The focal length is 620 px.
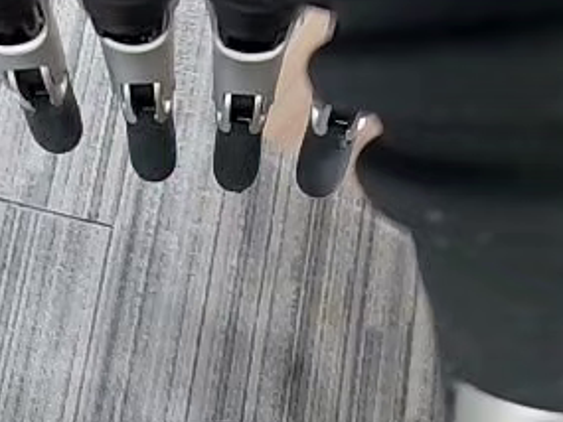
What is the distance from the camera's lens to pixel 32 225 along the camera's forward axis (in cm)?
63.3

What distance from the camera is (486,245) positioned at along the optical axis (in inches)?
2.43

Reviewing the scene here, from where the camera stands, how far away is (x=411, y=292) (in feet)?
2.474

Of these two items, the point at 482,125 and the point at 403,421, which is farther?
the point at 403,421

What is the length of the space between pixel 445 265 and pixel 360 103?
1.9 centimetres

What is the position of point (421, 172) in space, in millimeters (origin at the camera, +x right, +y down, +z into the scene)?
(14, -3, 66)

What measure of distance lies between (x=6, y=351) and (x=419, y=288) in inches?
18.70

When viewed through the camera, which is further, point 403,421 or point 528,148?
point 403,421

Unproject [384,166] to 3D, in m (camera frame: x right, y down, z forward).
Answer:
(0.011, -0.004, 0.070)

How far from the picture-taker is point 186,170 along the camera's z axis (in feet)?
2.334

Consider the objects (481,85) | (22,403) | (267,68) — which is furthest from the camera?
(22,403)

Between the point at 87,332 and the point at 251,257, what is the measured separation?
0.202 meters

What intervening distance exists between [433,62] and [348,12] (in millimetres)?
12

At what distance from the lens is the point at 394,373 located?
28.10 inches

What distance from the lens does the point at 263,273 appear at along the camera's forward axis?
0.701 meters

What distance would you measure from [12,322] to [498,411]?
60.9 cm

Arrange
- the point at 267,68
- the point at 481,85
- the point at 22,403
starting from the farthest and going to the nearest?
the point at 22,403 > the point at 267,68 > the point at 481,85

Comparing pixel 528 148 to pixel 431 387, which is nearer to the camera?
pixel 528 148

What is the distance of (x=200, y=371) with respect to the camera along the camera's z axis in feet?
2.101

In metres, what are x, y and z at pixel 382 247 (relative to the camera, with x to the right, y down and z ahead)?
(0.117, 0.046, 0.760)

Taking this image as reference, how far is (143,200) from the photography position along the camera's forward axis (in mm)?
682

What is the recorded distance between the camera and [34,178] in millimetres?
651

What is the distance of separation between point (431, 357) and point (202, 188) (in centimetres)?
33.1
